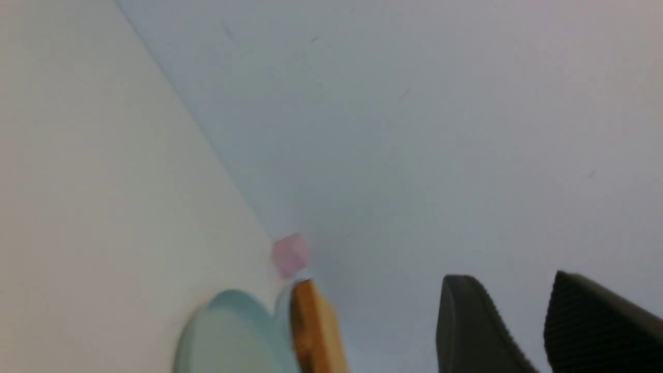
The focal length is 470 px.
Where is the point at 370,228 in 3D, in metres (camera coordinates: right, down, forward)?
(0.047, 0.047, 0.612)

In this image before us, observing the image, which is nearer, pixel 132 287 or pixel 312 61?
pixel 132 287

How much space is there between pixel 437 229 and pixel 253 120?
27.3 centimetres

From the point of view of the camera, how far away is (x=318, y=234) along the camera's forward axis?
2.018ft

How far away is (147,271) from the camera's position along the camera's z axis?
37.2 cm

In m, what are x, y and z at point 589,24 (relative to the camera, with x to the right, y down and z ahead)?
(0.280, -0.184, 0.516)

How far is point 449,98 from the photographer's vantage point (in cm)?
55.0

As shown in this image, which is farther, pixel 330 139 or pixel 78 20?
pixel 330 139

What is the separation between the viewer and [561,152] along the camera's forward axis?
0.567 m

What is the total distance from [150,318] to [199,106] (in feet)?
0.939

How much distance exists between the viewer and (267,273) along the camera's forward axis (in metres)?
0.598

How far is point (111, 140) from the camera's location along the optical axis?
15.84 inches

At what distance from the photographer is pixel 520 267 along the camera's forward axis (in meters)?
0.626

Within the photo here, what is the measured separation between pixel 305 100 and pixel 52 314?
36.2cm

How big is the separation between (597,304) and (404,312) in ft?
1.887

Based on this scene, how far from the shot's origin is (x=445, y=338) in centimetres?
10.6

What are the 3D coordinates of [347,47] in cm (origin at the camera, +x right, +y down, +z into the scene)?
(1.5, -16.5, 53.3)

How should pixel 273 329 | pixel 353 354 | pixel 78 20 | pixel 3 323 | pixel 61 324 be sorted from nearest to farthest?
pixel 3 323 → pixel 61 324 → pixel 78 20 → pixel 273 329 → pixel 353 354

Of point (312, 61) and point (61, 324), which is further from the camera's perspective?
point (312, 61)

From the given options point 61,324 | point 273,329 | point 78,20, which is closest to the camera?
point 61,324

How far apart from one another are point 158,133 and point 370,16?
263mm

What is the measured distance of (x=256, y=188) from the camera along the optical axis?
23.35 inches

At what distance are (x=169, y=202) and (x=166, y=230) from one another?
3.9 cm
